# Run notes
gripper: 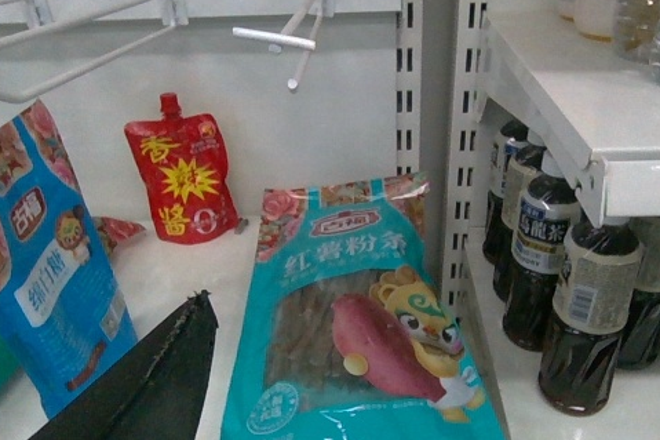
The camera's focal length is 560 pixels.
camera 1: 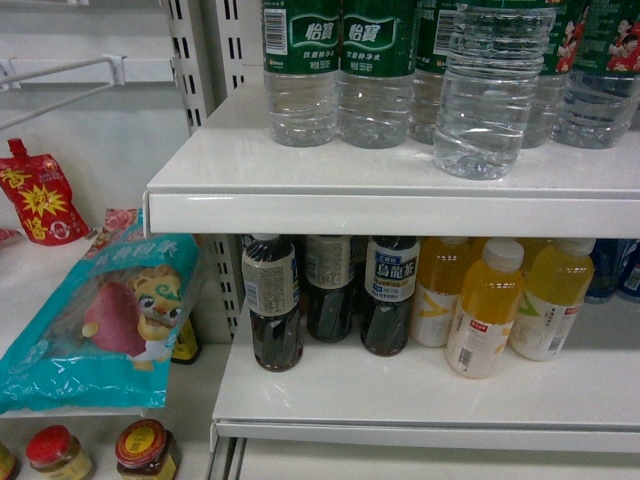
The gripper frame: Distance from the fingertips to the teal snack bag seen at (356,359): 13.5 in.
